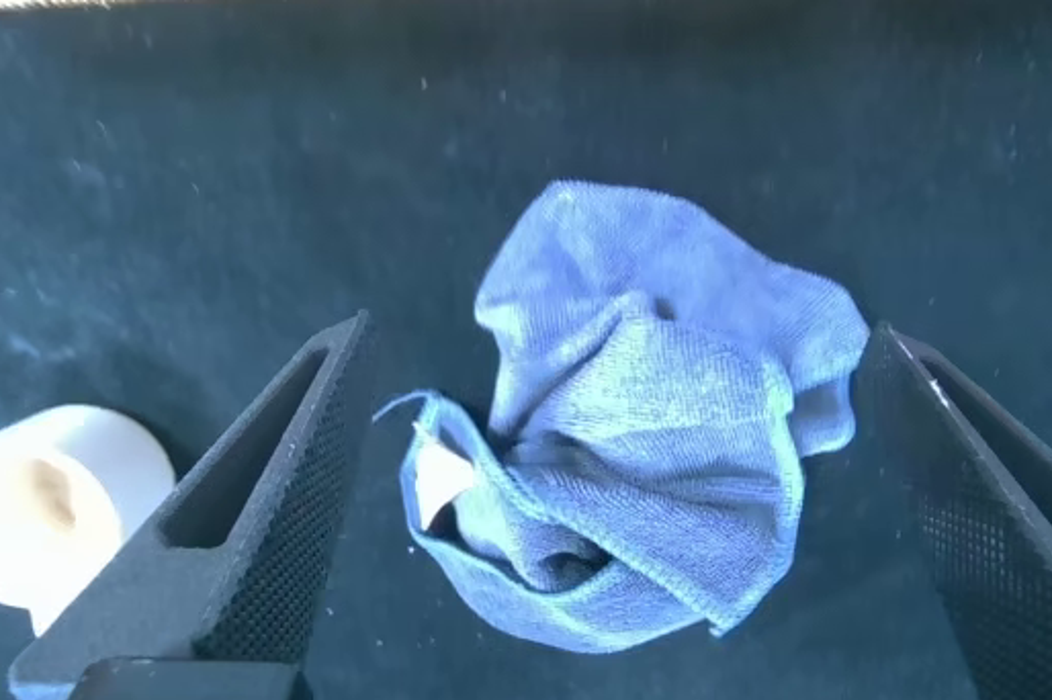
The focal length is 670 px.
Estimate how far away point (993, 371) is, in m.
0.223
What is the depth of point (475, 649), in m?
0.250
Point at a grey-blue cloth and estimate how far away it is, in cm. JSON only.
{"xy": [682, 346], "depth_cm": 16.1}
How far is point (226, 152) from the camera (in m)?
0.201
